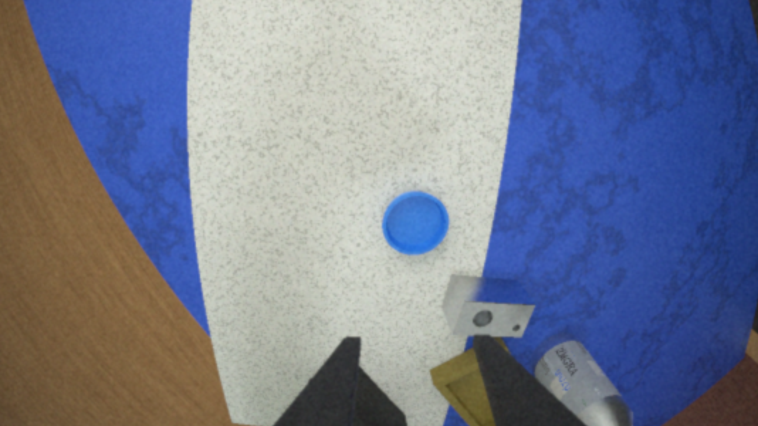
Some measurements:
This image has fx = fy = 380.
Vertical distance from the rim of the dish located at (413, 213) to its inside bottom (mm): 8 mm
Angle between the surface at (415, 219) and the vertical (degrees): 90 degrees
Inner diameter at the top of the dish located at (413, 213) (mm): 44 mm
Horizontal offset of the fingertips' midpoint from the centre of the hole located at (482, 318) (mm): 110 mm
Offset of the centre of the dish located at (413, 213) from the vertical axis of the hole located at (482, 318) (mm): 86 mm
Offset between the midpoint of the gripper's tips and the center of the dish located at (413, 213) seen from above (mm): 26 mm
